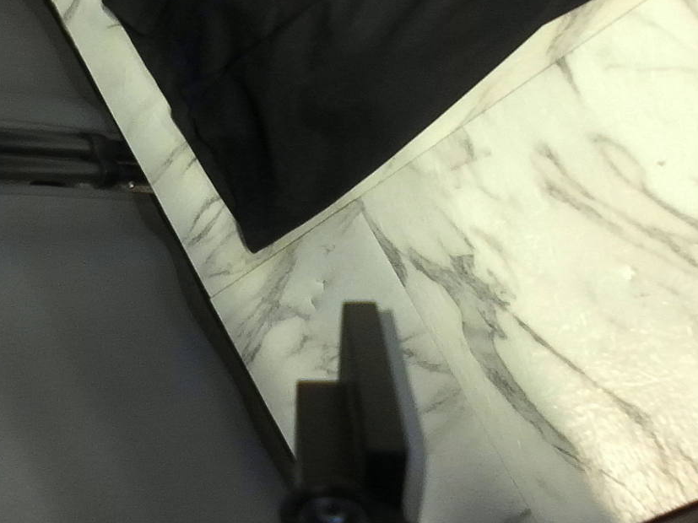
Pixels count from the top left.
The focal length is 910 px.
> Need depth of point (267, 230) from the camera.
Looking through the camera, point (267, 230) is about 73.7 centimeters away.
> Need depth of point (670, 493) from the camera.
Looking through the camera, point (670, 493) is about 63.6 centimeters away.
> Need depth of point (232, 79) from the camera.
Looking through the camera, point (232, 79) is about 74.8 centimeters away.
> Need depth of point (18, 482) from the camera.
Looking through the camera, point (18, 482) is about 53.4 centimeters away.
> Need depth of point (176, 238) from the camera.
Looking through the camera, point (176, 238) is about 78.5 centimeters away.
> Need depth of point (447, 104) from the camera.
Looking through the camera, point (447, 104) is about 68.5 centimeters away.
